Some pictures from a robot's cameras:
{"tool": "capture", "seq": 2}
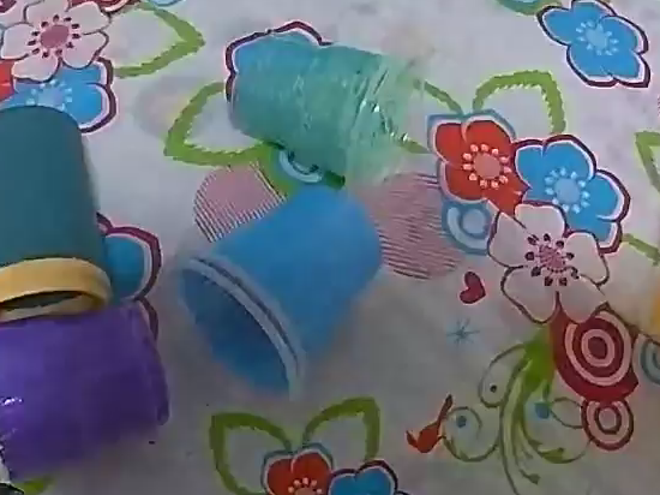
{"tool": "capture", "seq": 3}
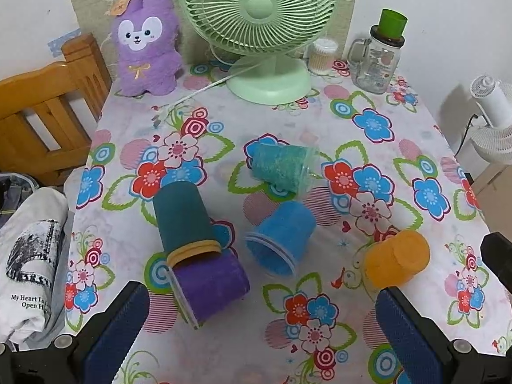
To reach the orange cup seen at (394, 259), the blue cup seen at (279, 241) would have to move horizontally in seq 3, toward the right.
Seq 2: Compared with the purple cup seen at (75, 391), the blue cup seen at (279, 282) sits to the right in the photo.
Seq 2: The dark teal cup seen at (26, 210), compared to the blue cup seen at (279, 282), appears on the left side in the image.
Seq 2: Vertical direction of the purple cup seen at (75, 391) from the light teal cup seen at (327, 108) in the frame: down
